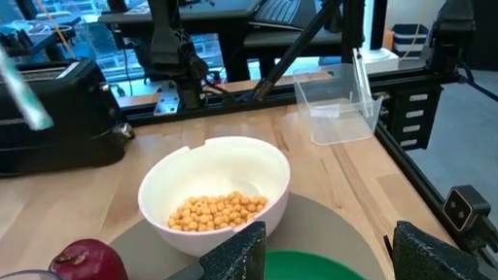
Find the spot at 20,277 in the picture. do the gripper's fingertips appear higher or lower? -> Higher.
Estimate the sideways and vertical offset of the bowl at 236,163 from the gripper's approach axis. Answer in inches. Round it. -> Left 4 in, then down 3 in.
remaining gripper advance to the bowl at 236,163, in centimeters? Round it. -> About 34 cm.
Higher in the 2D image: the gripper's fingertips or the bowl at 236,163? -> The bowl at 236,163.
